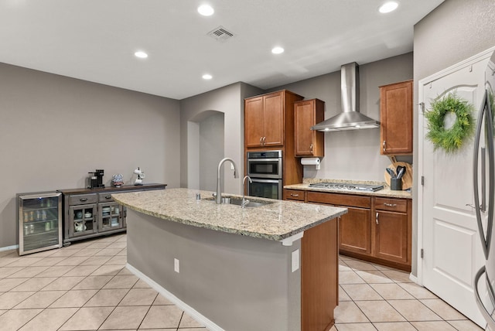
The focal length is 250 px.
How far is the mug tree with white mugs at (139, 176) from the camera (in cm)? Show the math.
Endpoints: (138, 166), (138, 184)
Physical size: about 36.7 cm
Size in the image = 184 - 166 = 18 px
Distance = focal length * physical size / size in the image = 250 * 36.7 / 18 = 509.7 cm
